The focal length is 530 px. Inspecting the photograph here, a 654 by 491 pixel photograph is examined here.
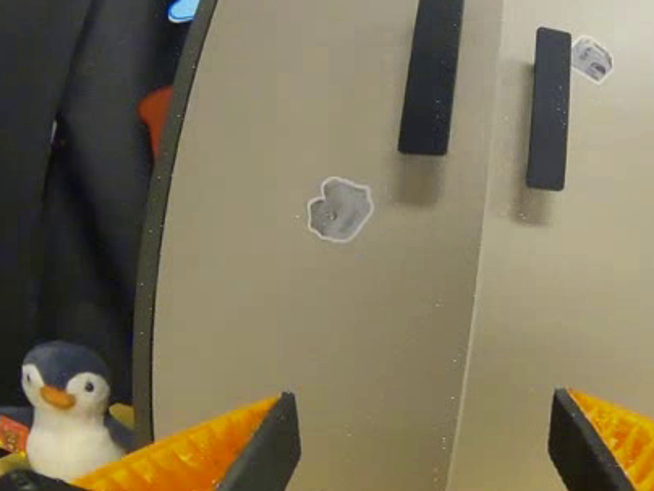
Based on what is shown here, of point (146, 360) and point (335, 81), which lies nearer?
point (335, 81)

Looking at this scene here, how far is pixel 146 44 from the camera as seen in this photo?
117.2cm

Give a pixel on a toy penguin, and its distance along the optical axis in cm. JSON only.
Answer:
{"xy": [68, 407], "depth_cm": 61.7}

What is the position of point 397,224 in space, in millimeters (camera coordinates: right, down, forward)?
(52, -18, 389)

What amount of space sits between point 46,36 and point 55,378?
84.6 cm

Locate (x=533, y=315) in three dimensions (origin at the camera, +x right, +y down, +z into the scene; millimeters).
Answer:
(187, 78, 458)

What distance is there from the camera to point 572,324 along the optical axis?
18.01 inches

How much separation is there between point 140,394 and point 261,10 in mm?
459

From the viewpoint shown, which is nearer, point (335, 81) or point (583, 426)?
point (583, 426)

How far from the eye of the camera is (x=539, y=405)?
0.472m

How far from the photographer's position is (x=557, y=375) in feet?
1.525

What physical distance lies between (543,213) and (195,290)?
33.1 centimetres

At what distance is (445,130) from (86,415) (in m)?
0.626

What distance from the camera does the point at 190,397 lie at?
49.1 centimetres

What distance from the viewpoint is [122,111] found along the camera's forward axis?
1156mm

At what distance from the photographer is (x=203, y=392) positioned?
482 mm

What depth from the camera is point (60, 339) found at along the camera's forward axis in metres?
1.159

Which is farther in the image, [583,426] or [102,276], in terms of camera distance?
[102,276]
